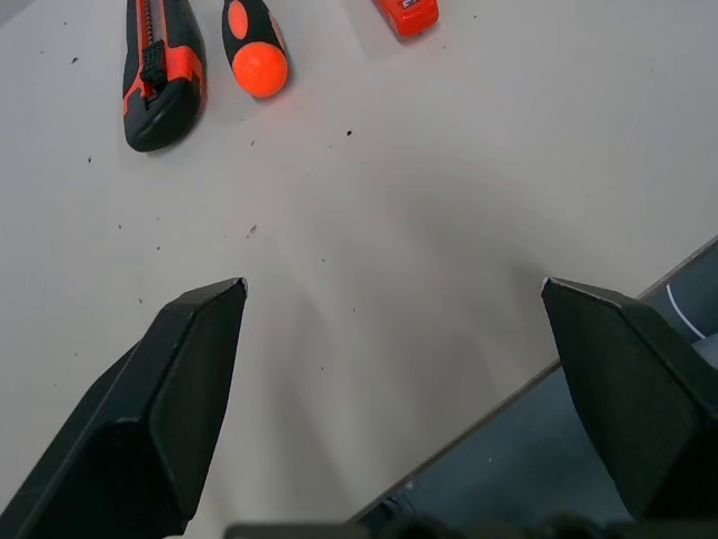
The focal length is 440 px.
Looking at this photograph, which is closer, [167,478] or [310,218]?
[167,478]

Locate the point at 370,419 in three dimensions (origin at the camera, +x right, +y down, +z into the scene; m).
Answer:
(0.003, 0.039, 0.115)

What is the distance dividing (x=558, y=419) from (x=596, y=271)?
0.127ft

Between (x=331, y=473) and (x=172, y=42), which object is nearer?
(x=331, y=473)

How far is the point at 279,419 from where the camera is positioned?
0.121 meters

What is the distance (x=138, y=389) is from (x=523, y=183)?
0.362ft

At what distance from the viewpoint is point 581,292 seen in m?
0.087

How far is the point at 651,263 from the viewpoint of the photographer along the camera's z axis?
11.2cm

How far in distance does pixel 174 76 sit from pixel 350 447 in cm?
16.5

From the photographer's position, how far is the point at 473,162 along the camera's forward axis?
5.34 inches

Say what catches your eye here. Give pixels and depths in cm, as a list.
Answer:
- knife (163,67): 18.9 cm

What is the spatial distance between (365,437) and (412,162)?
84mm

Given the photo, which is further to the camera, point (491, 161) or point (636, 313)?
point (491, 161)

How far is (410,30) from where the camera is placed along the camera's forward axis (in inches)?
6.51

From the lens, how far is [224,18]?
18.1 cm

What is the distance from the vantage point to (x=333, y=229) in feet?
0.465

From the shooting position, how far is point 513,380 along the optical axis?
112 millimetres

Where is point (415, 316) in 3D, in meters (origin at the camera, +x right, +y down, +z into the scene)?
(0.015, 0.013, 0.122)
